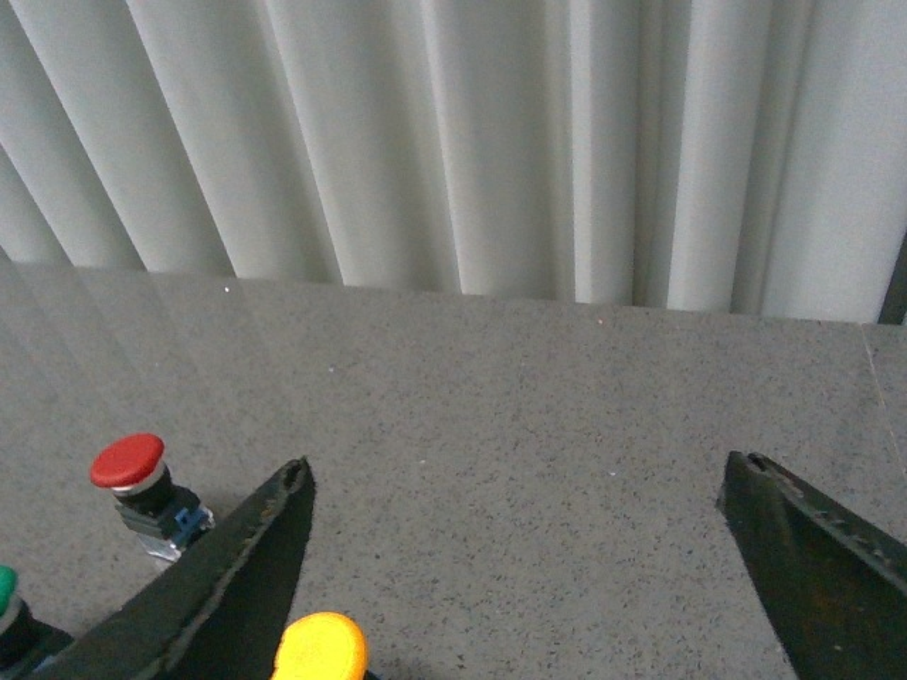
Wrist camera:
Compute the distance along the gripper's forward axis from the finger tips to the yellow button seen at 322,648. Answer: 4.6 cm
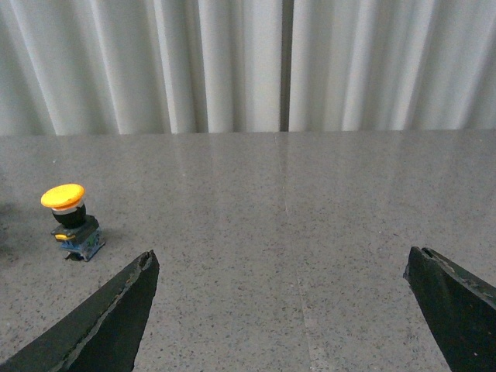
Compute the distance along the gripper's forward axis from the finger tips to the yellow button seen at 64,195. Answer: 18.0 cm
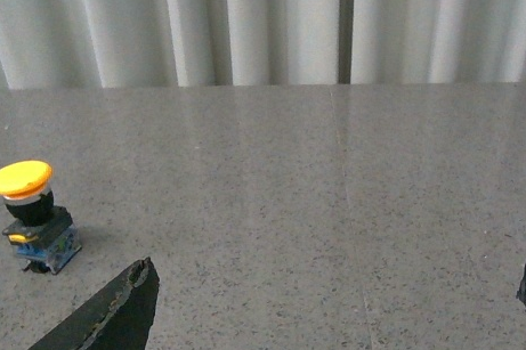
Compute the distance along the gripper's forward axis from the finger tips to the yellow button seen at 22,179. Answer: 17.8 cm
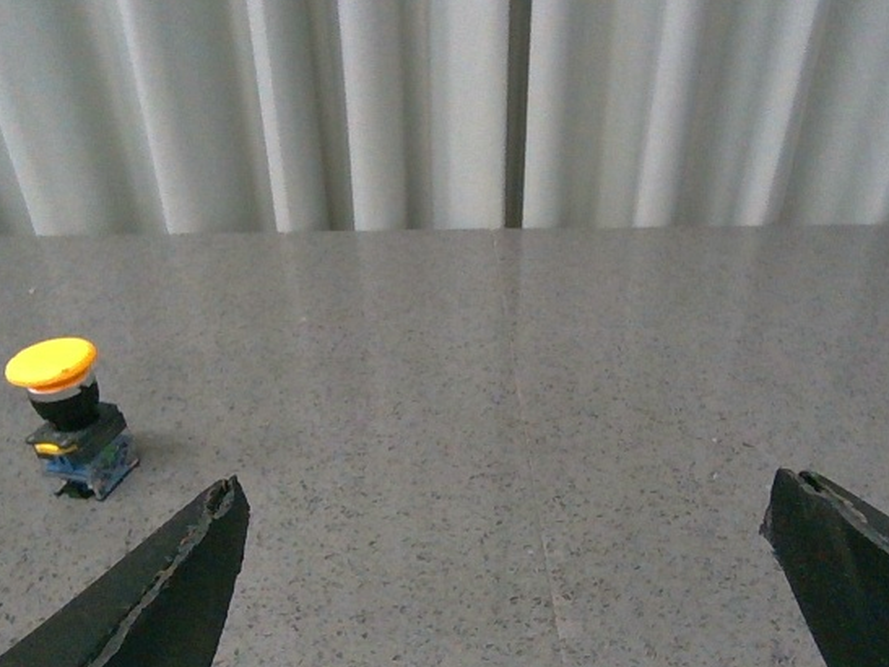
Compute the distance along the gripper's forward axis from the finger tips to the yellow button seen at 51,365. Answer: 17.7 cm
